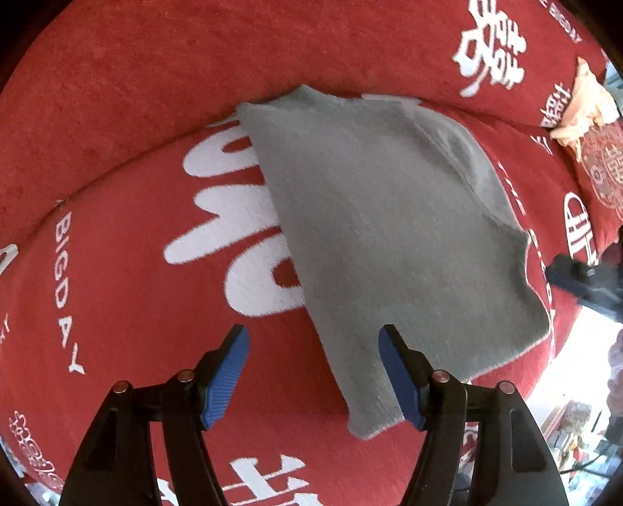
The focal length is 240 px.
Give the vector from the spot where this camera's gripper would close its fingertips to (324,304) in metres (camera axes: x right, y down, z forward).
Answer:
(0.009, -0.006, 0.035)

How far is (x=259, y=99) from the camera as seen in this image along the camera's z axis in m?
0.185

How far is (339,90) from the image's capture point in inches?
8.13

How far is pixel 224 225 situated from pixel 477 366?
0.754ft

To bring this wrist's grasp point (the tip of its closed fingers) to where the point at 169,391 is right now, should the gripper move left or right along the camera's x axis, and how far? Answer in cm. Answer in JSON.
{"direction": "left", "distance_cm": 4.8}

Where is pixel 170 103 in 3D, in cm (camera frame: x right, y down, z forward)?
(-11.7, -13.3, 13.9)

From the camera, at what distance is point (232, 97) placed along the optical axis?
0.549 ft

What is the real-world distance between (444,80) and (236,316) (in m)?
0.332

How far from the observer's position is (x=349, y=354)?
150mm

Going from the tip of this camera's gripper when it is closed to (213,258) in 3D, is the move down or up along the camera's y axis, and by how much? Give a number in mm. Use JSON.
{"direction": "up", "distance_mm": 38}

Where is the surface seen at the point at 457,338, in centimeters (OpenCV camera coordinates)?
(11.1, 5.7, 15.1)

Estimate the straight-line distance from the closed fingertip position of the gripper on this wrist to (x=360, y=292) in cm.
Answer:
4.8

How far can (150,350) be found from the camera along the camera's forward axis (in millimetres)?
151

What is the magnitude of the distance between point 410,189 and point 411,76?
0.141 meters

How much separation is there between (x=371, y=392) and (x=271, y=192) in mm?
169

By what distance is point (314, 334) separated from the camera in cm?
16.4

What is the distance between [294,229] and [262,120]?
111 millimetres

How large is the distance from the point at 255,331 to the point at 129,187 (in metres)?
0.190

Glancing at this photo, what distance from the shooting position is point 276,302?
0.168 meters

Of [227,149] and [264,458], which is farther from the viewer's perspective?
[227,149]

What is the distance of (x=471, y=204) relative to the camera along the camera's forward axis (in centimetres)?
18.9

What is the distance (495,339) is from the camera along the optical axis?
0.486 ft

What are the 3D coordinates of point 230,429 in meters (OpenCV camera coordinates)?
(-0.062, 0.127, 0.143)
